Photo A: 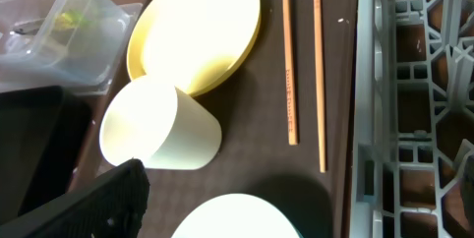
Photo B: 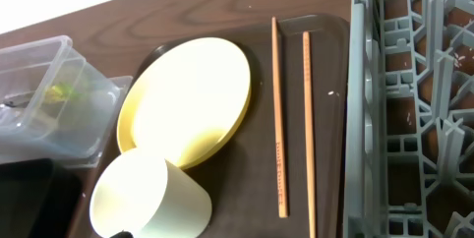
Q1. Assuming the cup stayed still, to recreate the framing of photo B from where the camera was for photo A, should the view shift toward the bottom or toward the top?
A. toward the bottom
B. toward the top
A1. B. toward the top

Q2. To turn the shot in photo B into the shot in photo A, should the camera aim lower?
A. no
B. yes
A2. B. yes

